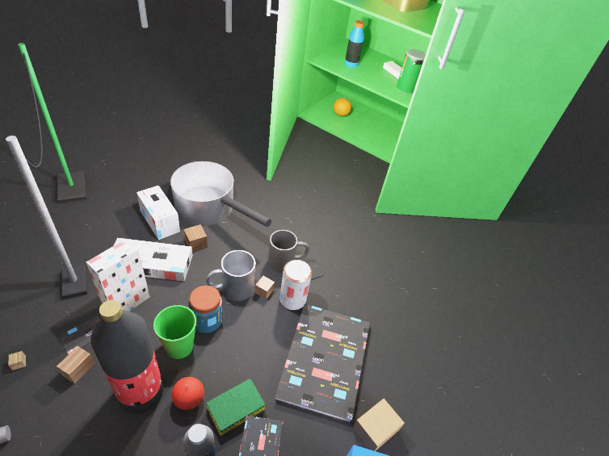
**Estimate depth: the mug at (x=236, y=283).**
Depth: 1024 millimeters.

**I'd like the distance from the camera to the card at (x=78, y=335).**
Depth: 969 millimeters.

**Guess how far the cube at (x=264, y=287) is from the lens.**
About 1072 millimeters from the camera.

**Estimate depth: the surface at (x=257, y=320).**
Maybe 1046 millimeters.

